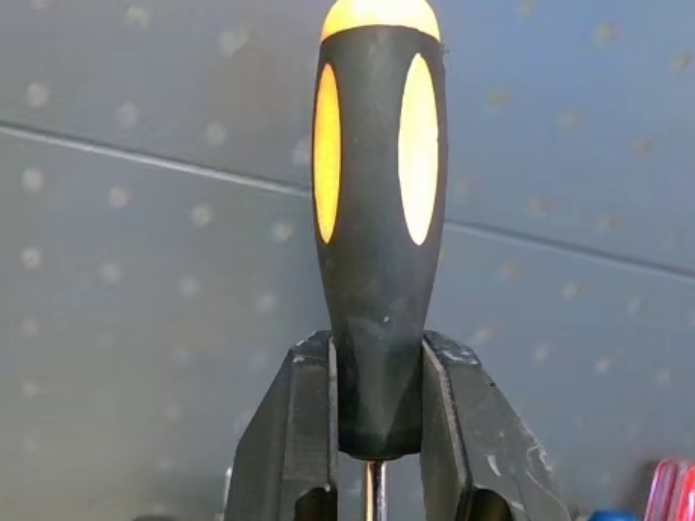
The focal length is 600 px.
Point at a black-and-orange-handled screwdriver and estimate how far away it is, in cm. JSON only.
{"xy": [382, 111], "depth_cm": 10.4}
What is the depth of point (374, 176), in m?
0.107
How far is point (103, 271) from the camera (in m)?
0.184
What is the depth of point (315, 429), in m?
0.091
